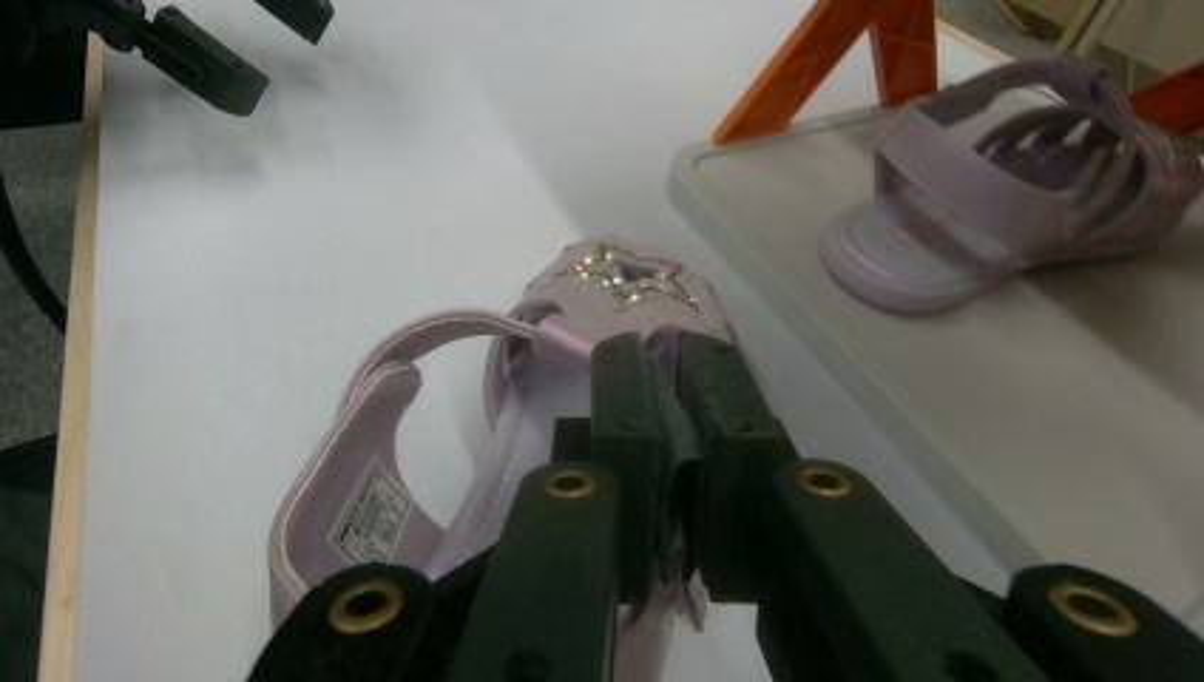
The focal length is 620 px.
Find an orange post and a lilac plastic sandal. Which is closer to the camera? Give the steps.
Orange post: at (901, 61), depth ≈ 30.1 cm
Lilac plastic sandal: at (1077, 183), depth ≈ 19.1 cm
Depths: 19.1 < 30.1
Answer: lilac plastic sandal
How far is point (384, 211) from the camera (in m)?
0.26
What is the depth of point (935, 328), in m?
0.22
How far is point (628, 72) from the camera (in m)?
0.35
